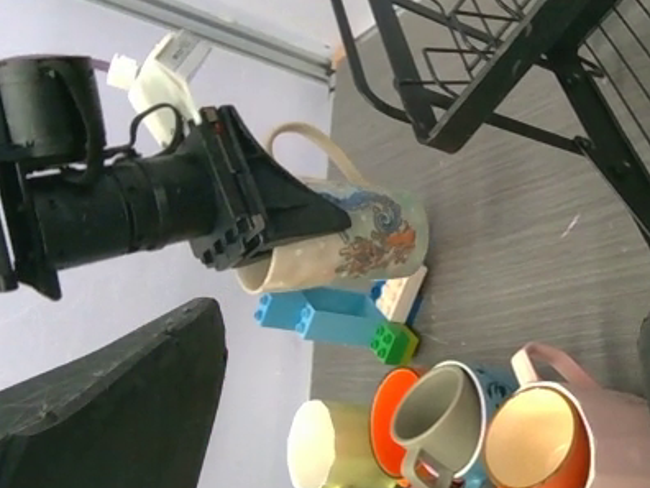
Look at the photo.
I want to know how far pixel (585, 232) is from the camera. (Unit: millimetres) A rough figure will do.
546
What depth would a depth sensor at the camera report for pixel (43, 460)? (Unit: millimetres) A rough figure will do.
88
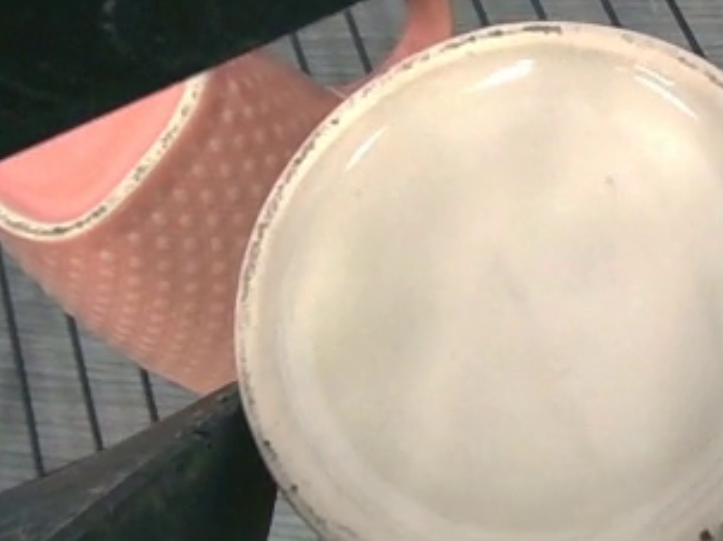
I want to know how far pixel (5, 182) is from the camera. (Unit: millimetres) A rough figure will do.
201
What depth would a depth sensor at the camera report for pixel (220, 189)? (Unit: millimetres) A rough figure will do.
193
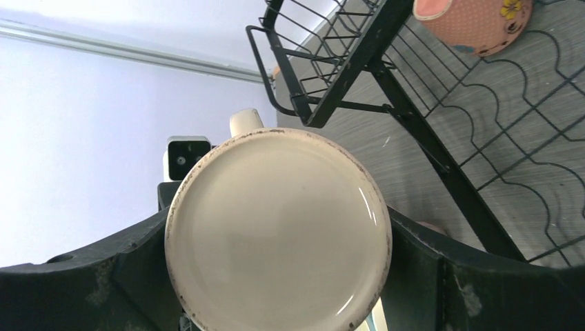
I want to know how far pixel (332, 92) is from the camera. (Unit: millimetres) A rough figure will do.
261
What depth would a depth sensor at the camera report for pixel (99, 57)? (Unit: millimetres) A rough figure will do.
790
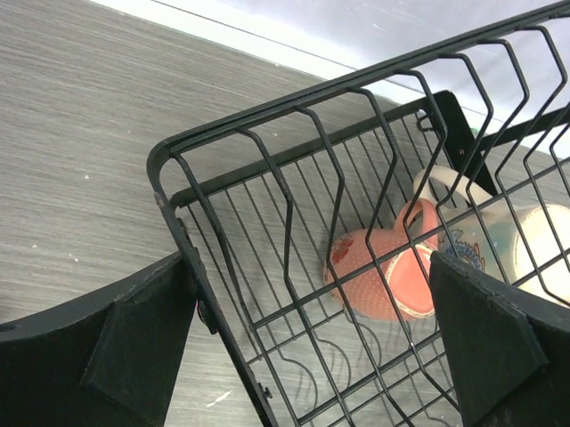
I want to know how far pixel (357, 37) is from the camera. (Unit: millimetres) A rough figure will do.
374
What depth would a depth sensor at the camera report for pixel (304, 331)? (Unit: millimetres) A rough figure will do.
371
